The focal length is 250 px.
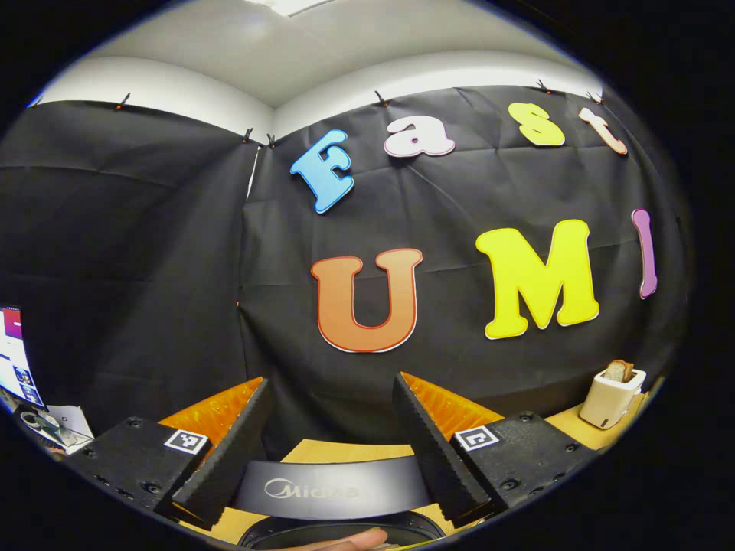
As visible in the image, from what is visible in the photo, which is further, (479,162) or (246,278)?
(246,278)

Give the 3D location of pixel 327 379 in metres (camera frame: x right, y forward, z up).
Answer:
(-0.097, 0.574, -0.309)

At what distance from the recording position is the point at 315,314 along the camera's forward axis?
0.63 meters

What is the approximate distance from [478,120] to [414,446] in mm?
840

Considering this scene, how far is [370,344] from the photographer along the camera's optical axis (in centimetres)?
56.8

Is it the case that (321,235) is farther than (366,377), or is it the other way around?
(321,235)

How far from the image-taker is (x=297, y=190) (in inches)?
30.03

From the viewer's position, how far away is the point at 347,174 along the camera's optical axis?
0.71 metres

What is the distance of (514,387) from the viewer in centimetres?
44.4

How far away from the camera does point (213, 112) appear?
762mm

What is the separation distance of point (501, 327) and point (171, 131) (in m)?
1.22

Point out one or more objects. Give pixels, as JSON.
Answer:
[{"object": "pot", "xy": [341, 530]}, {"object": "wooden table", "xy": [592, 434]}, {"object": "monitor", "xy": [4, 351]}, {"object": "white toaster", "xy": [609, 396]}]

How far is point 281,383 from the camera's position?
2.070 ft

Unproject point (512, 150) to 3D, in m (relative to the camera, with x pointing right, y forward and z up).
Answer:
(0.419, 0.501, 0.387)

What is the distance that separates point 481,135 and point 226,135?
0.94 m

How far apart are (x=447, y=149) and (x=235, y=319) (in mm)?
870

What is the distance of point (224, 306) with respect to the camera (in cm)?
66.4
